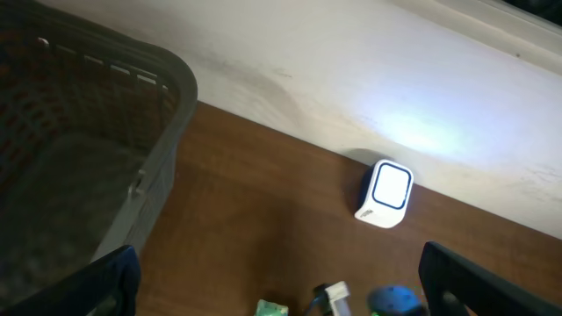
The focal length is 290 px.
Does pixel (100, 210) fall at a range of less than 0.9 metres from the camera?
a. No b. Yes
b
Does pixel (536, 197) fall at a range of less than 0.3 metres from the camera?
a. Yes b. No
b
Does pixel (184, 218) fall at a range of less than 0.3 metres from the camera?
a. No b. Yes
a
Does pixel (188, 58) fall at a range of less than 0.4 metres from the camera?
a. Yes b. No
b
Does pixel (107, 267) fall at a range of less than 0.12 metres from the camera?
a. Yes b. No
a
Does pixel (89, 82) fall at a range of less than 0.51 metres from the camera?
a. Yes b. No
a
